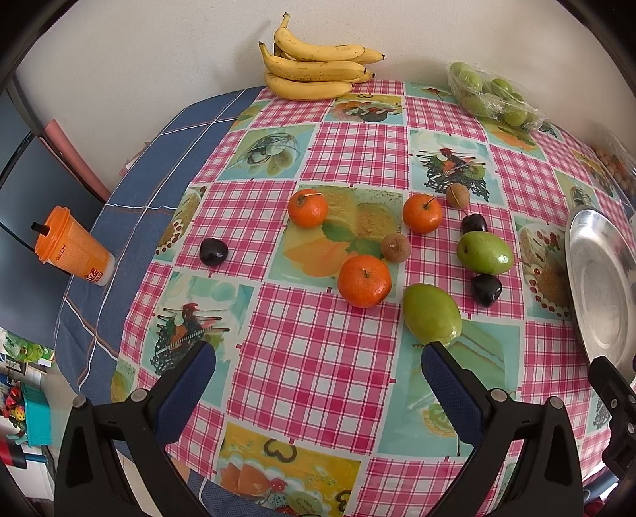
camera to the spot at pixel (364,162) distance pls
26.4 centimetres
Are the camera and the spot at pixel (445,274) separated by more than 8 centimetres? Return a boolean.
true
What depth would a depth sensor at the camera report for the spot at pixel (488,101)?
23.6 centimetres
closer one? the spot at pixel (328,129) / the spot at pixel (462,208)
the spot at pixel (462,208)
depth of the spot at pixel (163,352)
20.6 centimetres
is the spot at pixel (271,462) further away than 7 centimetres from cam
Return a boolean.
true
